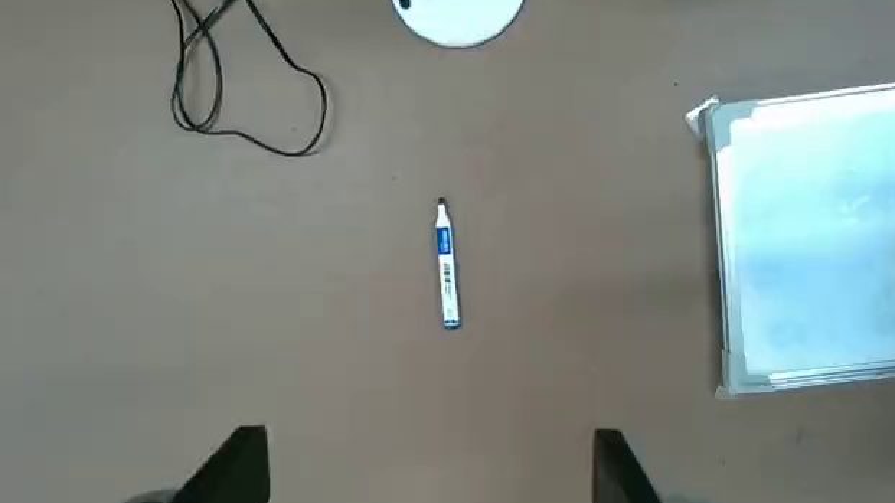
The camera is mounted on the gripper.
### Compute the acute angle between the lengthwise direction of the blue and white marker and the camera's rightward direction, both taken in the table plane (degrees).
85 deg.

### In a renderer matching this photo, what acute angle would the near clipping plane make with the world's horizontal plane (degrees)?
8 deg.

